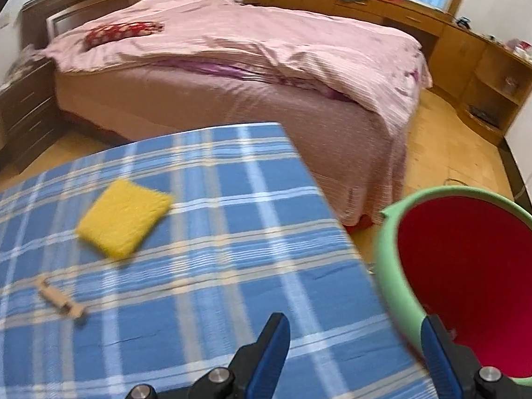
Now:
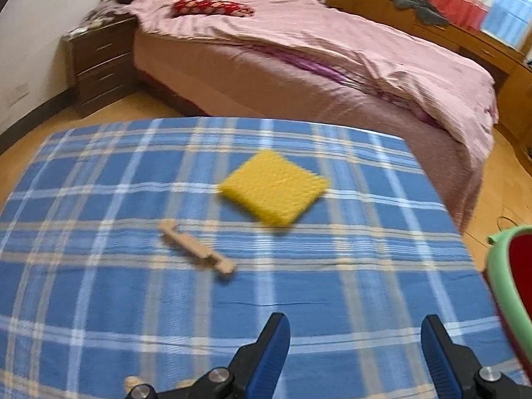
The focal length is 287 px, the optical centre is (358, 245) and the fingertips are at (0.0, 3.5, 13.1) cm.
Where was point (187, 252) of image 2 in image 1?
[52, 304]
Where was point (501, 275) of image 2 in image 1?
[385, 260]
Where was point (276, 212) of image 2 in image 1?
[115, 244]
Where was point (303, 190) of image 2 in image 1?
[143, 213]
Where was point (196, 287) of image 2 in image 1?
[62, 335]
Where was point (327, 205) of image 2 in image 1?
[172, 222]
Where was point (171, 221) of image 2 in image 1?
[43, 276]
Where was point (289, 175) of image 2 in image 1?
[134, 200]
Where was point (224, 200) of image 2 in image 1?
[83, 242]
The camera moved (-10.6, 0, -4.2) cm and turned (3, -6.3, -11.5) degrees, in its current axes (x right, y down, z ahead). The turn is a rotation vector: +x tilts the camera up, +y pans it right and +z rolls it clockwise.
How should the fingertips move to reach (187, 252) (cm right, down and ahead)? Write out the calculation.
Same point in image 1: (52, 304)
Lens distortion: too large to triangulate
Estimated depth: about 19.6 cm
Right of the camera: about -13.5 cm
Down from the camera: about 0.6 cm
Offset = (right, down, depth) - fingertips = (-13.5, 0.6, 19.6) - (0.0, 3.5, 13.1) = (-13.5, -2.9, 6.5) cm
If I closed now, would that point be between the fingertips? no
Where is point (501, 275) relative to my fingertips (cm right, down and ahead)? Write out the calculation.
Same point in image 1: (385, 260)
Lens distortion: too large to triangulate
Estimated depth: about 27.0 cm
Right of the camera: about 14.7 cm
Down from the camera: about 3.1 cm
Offset = (right, down, depth) - fingertips = (14.7, 3.1, 27.0) - (0.0, 3.5, 13.1) = (14.7, -0.4, 13.9) cm
If I closed now, would that point be between the fingertips? no
